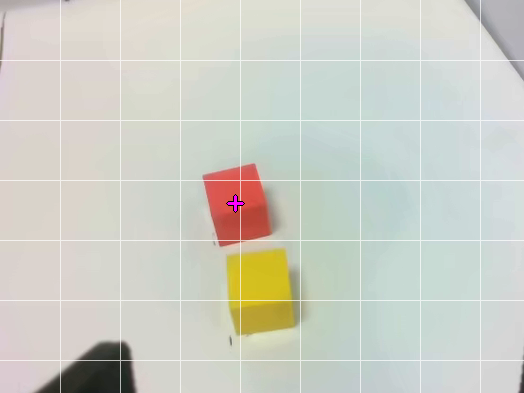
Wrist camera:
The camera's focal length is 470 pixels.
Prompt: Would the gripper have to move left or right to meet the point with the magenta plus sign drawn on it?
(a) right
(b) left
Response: (b) left

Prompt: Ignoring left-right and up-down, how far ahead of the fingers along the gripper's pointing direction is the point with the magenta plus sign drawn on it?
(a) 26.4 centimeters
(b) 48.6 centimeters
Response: (a) 26.4 centimeters

